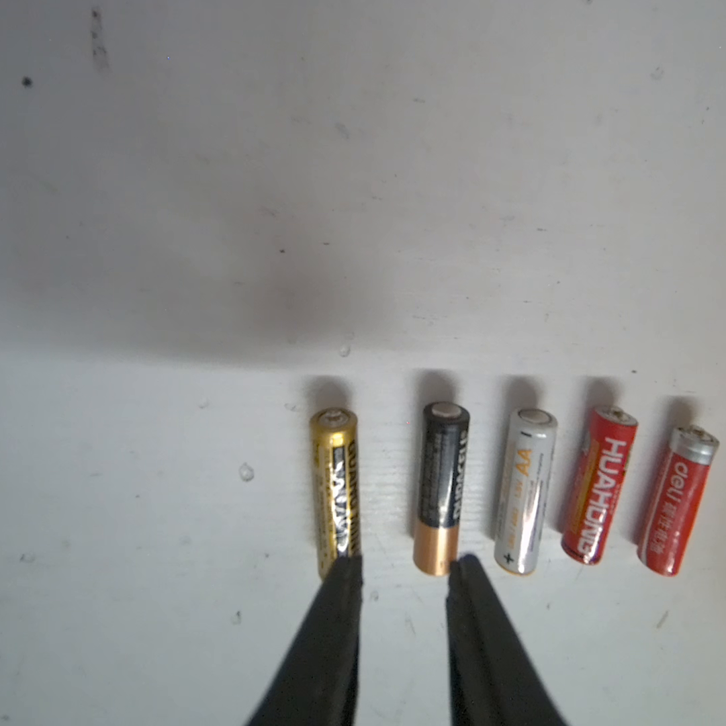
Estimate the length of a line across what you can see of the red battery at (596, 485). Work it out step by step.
Real size: about 4.9 cm
Edge pixels: (578, 560), (616, 407)
Size in pixels = sqrt((616 - 578)^2 + (560 - 407)^2) = 158 px
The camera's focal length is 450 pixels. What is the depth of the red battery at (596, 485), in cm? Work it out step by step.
Depth = focal length * real size / size in pixels = 450 * 4.9 / 158 = 14.0 cm
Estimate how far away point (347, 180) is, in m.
0.12
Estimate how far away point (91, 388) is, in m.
0.12
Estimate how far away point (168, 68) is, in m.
0.11
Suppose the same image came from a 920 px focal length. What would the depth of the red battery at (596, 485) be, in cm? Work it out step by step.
Depth = focal length * real size / size in pixels = 920 * 4.9 / 158 = 28.5 cm
